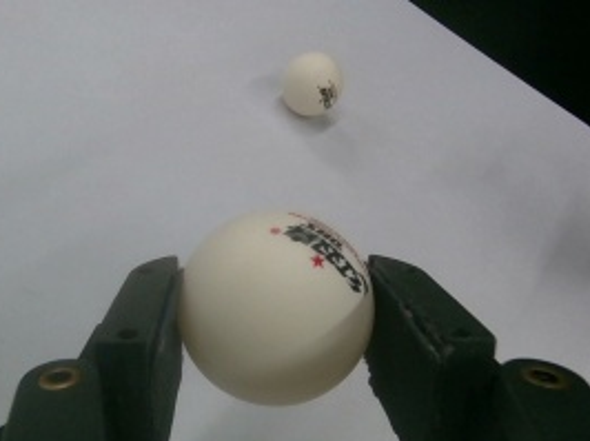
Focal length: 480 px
(1) Judging sizes from this photo as if everything were the same distance away, would you underestimate or overestimate the size of the ping-pong ball at (276,293) relative to the white ball at (313,83)?
Solution: overestimate
(2) Which of the white ball at (313,83) or the ping-pong ball at (276,293) has the larger y coordinate if y increases downward in the image?
Solution: the ping-pong ball
